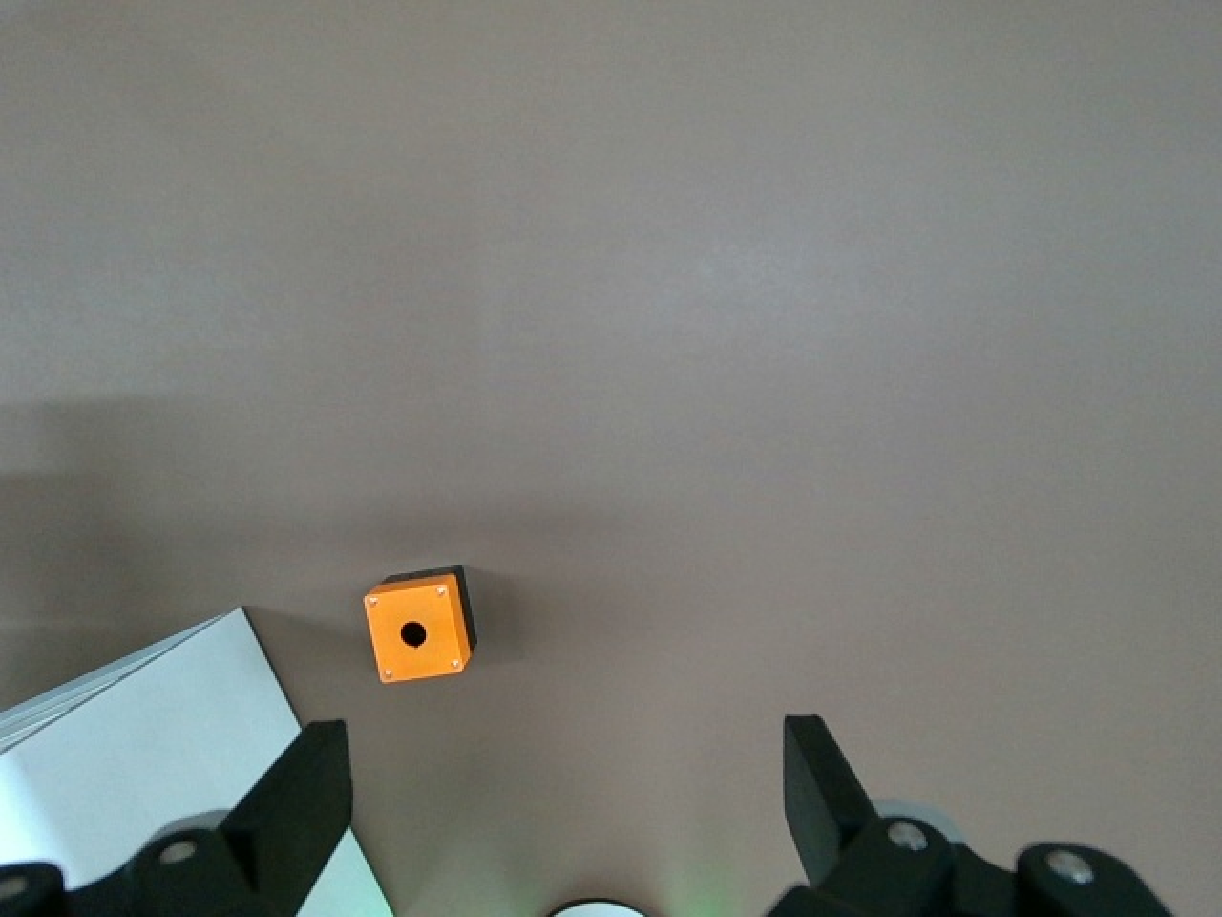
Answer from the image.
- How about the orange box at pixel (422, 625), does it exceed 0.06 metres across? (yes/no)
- Yes.
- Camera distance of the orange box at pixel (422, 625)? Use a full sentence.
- The camera is separated from the orange box at pixel (422, 625) by 24.1 inches.
